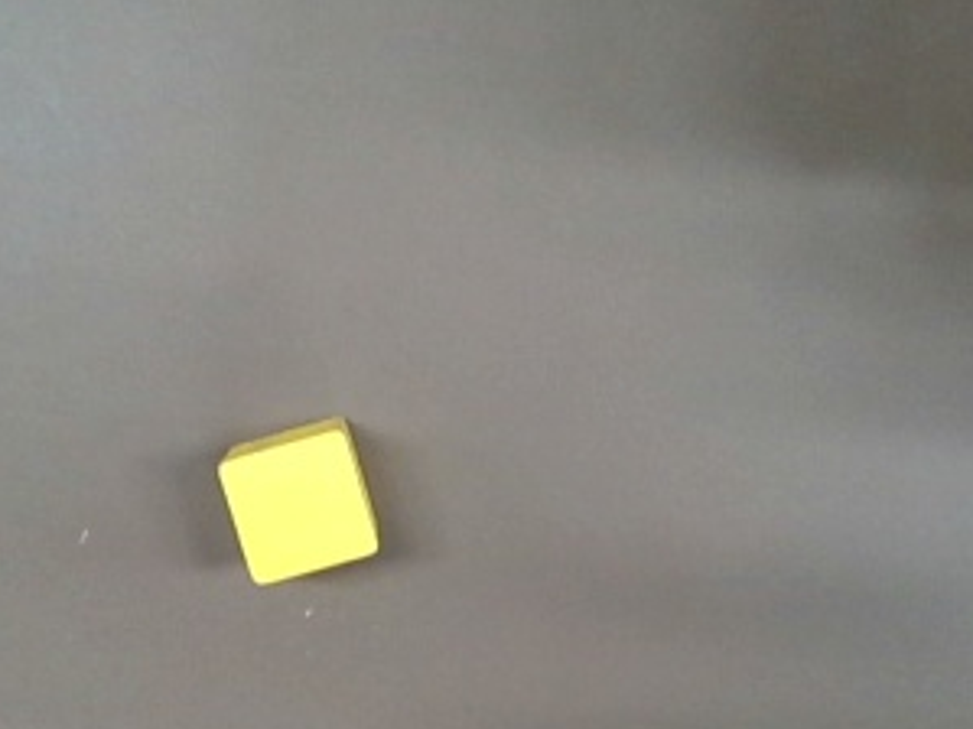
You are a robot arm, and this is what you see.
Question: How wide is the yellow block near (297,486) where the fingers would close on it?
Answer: About 50 millimetres.

